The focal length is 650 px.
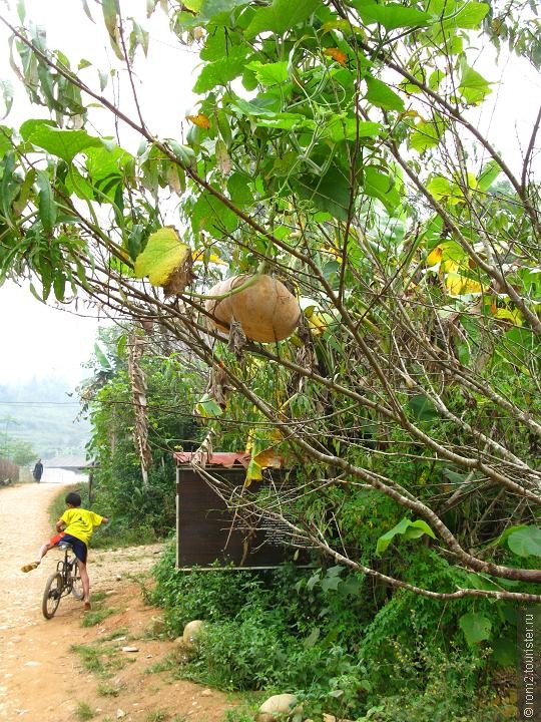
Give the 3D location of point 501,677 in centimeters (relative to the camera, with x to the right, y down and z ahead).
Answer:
(140, 191, 392)

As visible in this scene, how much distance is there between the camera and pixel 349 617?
494 centimetres

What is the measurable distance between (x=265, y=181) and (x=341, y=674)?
376 cm

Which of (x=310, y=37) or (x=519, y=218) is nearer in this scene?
(x=310, y=37)

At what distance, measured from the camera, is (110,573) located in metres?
9.54

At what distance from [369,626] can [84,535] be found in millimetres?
4413

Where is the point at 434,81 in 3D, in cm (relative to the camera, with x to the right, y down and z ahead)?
(55, -94, 218)

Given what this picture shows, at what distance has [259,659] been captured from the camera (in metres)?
4.84

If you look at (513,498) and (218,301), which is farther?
(513,498)

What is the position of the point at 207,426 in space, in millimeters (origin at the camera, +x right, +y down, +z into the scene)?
(-519, 544, 5383)

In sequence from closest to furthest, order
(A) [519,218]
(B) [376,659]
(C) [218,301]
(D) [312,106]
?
(D) [312,106] < (C) [218,301] < (A) [519,218] < (B) [376,659]

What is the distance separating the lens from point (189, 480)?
6.32 metres

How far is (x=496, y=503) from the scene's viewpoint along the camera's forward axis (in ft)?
14.9

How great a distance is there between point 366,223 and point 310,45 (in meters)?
1.03

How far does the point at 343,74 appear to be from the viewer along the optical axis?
1228 millimetres

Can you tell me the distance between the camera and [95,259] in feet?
5.45

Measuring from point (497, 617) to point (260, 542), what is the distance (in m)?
2.97

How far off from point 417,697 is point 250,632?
195cm

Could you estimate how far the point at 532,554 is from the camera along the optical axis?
2309 millimetres

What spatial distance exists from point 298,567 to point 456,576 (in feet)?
7.94

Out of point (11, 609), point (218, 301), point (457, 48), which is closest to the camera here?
point (218, 301)

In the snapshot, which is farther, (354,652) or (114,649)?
(114,649)

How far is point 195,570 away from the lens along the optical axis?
20.5 feet
